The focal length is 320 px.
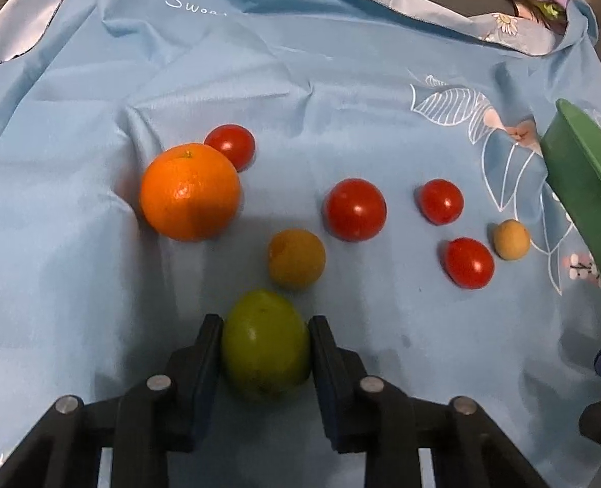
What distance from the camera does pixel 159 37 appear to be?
21.9 cm

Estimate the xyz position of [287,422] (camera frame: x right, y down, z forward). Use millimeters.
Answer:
(-4, 69, 107)

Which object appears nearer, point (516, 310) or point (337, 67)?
point (516, 310)

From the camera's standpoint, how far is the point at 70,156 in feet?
0.389

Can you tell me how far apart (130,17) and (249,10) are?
165 millimetres

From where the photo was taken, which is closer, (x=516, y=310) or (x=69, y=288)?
(x=69, y=288)

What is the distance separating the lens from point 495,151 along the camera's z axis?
20.6 centimetres

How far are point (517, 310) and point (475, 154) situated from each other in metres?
0.128

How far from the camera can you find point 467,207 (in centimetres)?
19.1

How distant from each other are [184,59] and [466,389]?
0.269m

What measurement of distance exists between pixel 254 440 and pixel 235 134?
0.145 m

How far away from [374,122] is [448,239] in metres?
0.092

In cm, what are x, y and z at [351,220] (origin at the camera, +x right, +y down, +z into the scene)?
(2.4, -1.1, 14.4)

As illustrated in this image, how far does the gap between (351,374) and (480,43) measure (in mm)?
619

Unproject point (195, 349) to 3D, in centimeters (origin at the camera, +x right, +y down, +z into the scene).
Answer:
(-3.2, 3.3, 9.0)

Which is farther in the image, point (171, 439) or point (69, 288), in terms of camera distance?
point (69, 288)

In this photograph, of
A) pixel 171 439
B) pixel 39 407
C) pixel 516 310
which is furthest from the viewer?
pixel 516 310

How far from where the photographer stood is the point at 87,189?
0.351 ft

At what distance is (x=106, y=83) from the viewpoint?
0.191 meters

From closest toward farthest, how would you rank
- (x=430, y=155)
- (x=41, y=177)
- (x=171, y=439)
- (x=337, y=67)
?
(x=171, y=439) → (x=41, y=177) → (x=430, y=155) → (x=337, y=67)

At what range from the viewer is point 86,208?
0.106 metres

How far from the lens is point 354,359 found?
0.094 metres

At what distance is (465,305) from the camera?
151mm
